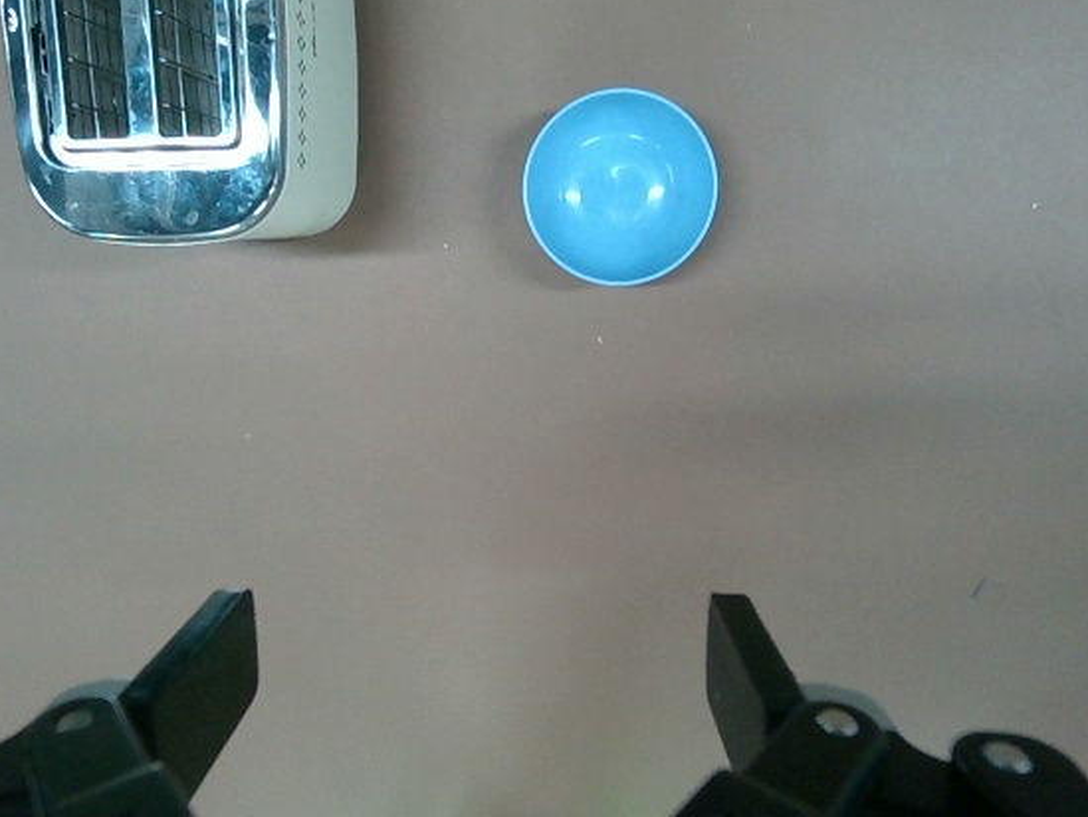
Can you estimate how wide the blue bowl actually is? In inches, please. Use a full sentence.
Side to side, the width of the blue bowl is about 5.5 inches.
please estimate depth for the blue bowl
In inches, please. Use a full sentence.
The blue bowl appears at a camera distance of 22.4 inches.
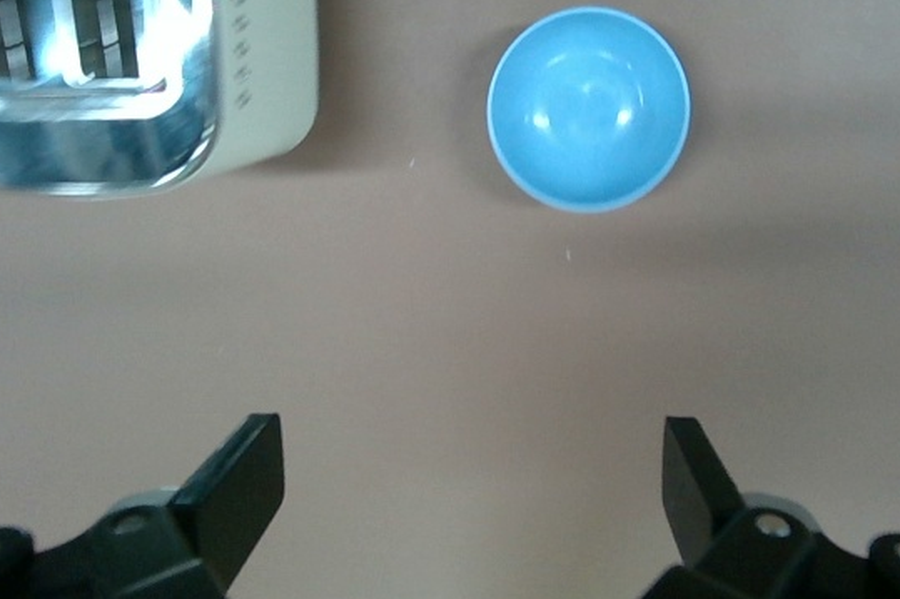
please estimate depth for the blue bowl
In inches, please. Use a full sentence.
The blue bowl appears at a camera distance of 18.5 inches.
